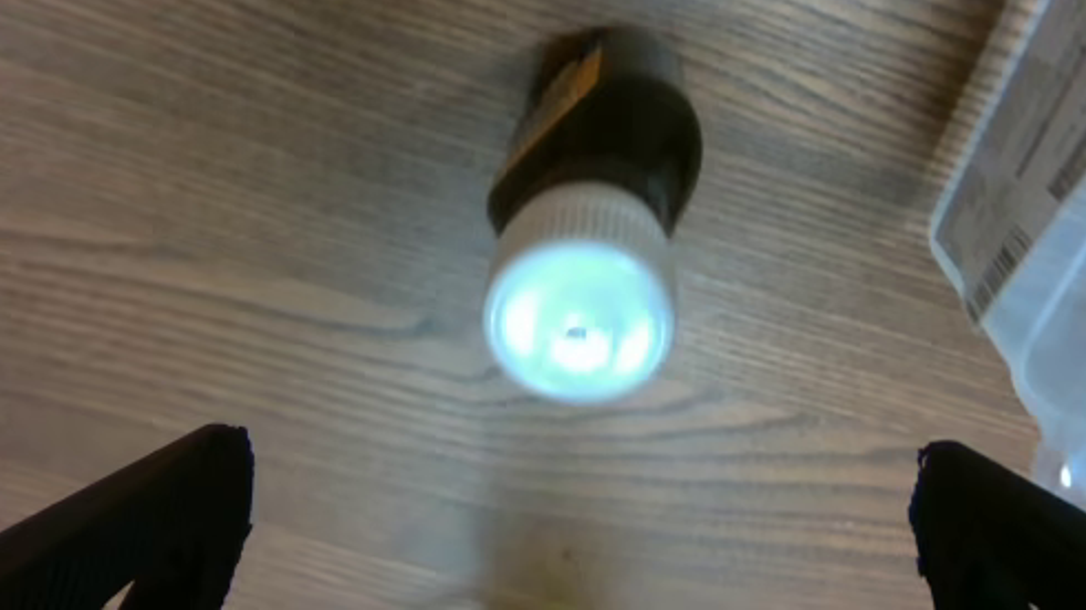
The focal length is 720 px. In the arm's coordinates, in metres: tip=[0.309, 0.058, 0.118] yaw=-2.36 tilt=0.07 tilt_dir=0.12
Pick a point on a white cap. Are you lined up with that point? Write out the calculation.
White cap: pixel (580, 303)
Going straight down, the gripper lands at: (580, 393)
Error right in the image: about 0.000 m
Error up in the image: about 0.017 m
Image right, in the arm's axes = (cos(yaw), sin(yaw)) = (cos(-2.36), sin(-2.36)) = (-0.710, -0.704)
Image up, in the arm's axes = (-sin(yaw), cos(yaw)) = (0.704, -0.710)
Move = error right * image right + error up * image up = 0.000 * (-0.710, -0.704) + 0.017 * (0.704, -0.710) = (0.012, -0.012) m
Goal = tip + move = (0.309, 0.058) + (0.012, -0.012) = (0.321, 0.046) m
Distance to move = sqrt(0.012^2 + (-0.012)^2) = 0.017 m
Lined up (within 0.02 m)? 0.017 < 0.02, so yes
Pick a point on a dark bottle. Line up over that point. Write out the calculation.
Dark bottle: pixel (593, 186)
Going straight down, the gripper lands at: (580, 393)
Error right in the image: about 0.001 m
Error up in the image: about 0.030 m
Image right, in the arm's axes = (cos(yaw), sin(yaw)) = (cos(-2.36), sin(-2.36)) = (-0.710, -0.704)
Image up, in the arm's axes = (-sin(yaw), cos(yaw)) = (0.704, -0.710)
Move = error right * image right + error up * image up = 0.001 * (-0.710, -0.704) + 0.030 * (0.704, -0.710) = (0.020, -0.022) m
Goal = tip + move = (0.309, 0.058) + (0.020, -0.022) = (0.329, 0.036) m
Distance to move = sqrt(0.020^2 + (-0.022)^2) = 0.030 m
Already lined up (within 0.02 m)? 0.030 >= 0.02, so no
